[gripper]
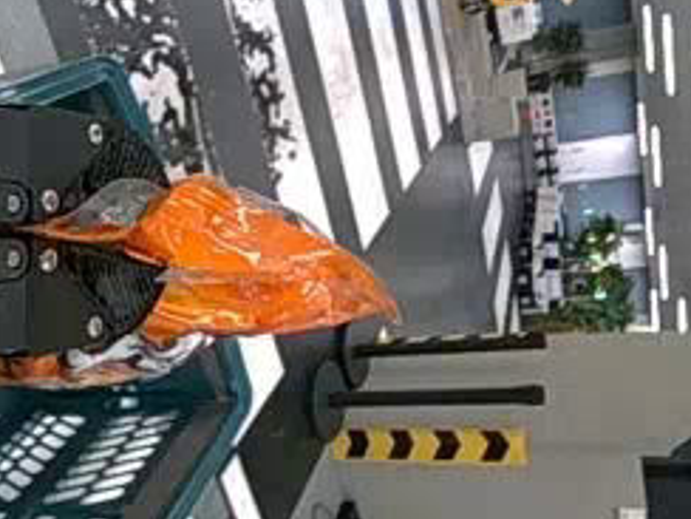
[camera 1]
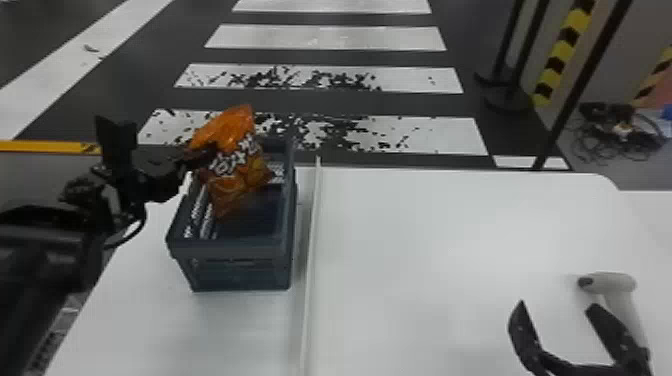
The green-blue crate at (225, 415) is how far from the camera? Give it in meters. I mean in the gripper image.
0.34 m
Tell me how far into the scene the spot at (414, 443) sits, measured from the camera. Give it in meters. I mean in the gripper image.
2.46 m
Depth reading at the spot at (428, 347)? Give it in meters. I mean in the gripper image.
2.74 m
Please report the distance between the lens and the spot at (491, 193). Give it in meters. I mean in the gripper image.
7.60 m
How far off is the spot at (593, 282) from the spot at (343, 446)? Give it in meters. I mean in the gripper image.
8.29 m
